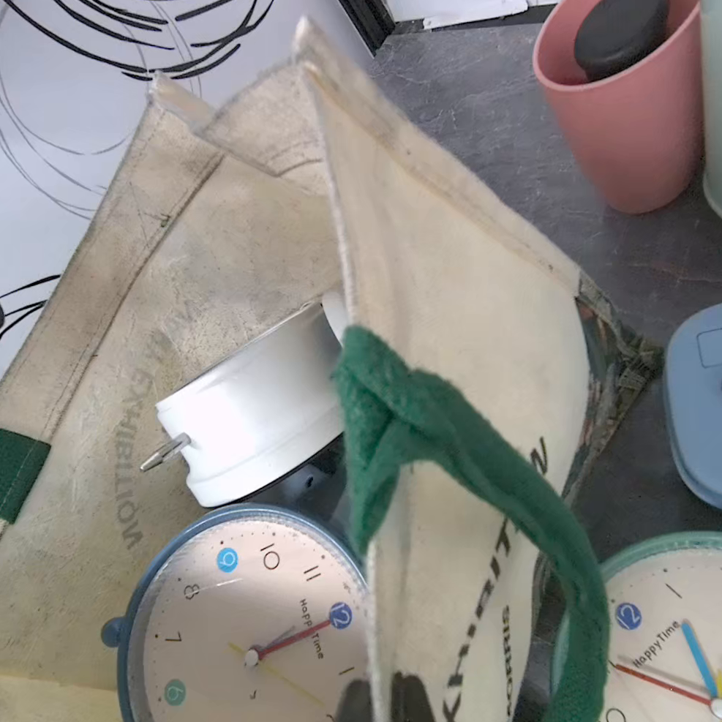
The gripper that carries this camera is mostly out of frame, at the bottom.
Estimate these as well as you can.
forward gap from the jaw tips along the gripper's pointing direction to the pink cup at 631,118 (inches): 8.4
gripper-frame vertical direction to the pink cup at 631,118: up
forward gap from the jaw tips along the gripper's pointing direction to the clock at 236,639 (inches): 3.6
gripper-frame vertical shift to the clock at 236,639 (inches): down 3.5
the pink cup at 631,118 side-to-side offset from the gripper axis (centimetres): right 12.0
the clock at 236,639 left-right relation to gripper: left
